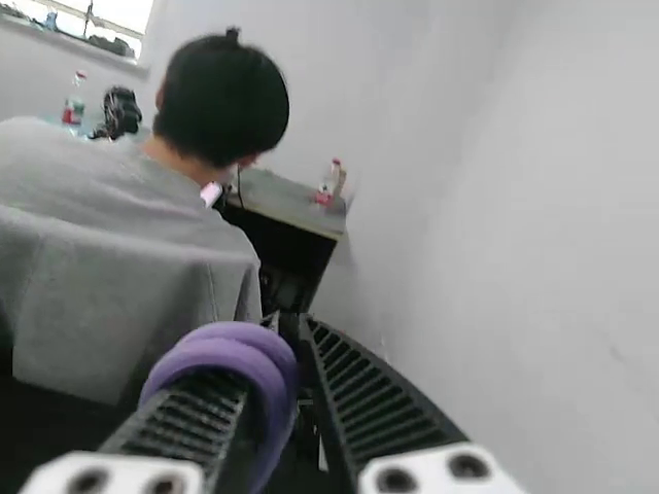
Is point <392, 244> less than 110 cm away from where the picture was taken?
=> No.
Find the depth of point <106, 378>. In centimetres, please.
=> The camera is 60 cm from point <106, 378>.
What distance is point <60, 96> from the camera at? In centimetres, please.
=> Its depth is about 246 cm.
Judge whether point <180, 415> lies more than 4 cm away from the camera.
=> Yes.
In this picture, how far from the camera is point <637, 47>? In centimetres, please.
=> Approximately 87 cm.
